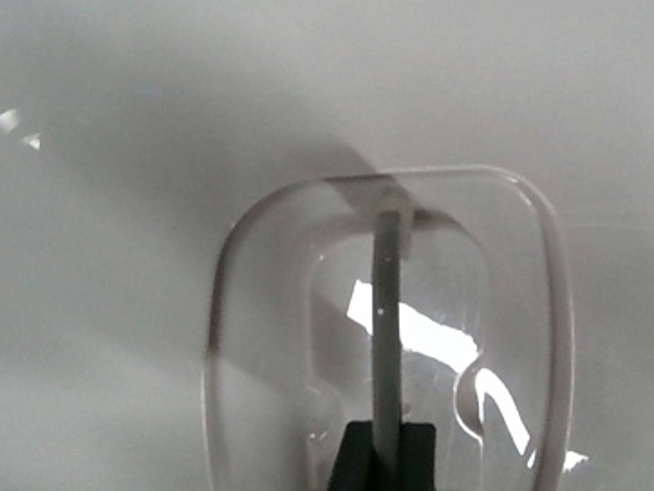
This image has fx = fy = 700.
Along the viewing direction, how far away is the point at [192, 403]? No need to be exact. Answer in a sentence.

The z-distance from the camera to the point at [192, 403] is 17 centimetres.

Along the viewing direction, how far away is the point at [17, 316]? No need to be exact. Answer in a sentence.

The z-distance from the camera to the point at [17, 316] is 16 centimetres.

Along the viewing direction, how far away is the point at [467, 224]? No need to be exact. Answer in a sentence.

The z-distance from the camera to the point at [467, 224] is 17 centimetres.

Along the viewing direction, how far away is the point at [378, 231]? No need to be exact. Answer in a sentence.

The z-distance from the camera to the point at [378, 231] is 16 centimetres.

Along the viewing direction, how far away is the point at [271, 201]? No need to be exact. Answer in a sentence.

The z-distance from the camera to the point at [271, 201] is 16 centimetres.

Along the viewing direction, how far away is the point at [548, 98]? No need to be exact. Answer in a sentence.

The z-distance from the camera to the point at [548, 98] is 17 centimetres.

